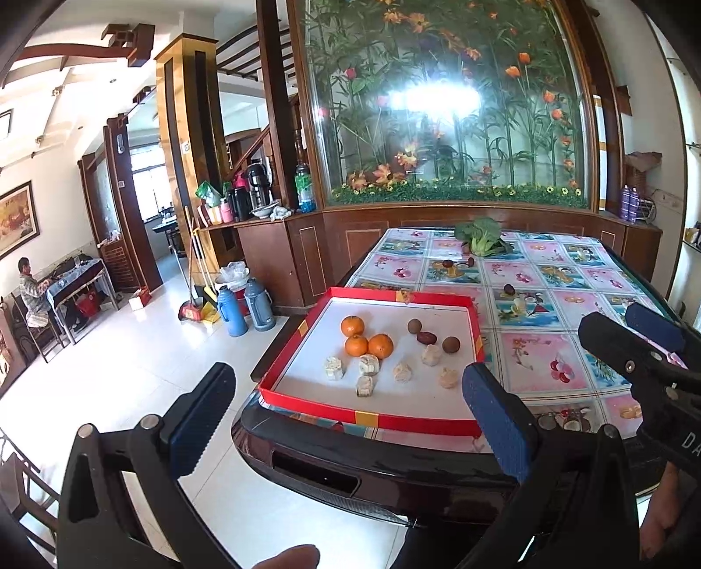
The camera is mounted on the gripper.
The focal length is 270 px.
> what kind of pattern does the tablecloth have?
it has a grid of colorful square pictures, many in pink and blue.
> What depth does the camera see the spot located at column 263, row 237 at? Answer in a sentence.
The spot located at column 263, row 237 is at a depth of 1.7 m.
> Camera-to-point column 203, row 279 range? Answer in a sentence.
The distance from the camera to point column 203, row 279 is 2.1 m.
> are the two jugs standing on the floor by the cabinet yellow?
no, those jugs are blue.
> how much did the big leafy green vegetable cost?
i can't tell what it cost, since no price is shown in the photo.
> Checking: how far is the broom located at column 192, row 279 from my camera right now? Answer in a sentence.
Relative to the camera, the broom located at column 192, row 279 sits at a depth of 2.2 m.
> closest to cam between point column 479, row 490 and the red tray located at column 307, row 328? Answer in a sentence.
Of the two, point column 479, row 490 and the red tray located at column 307, row 328, the one nearest the camera is point column 479, row 490.
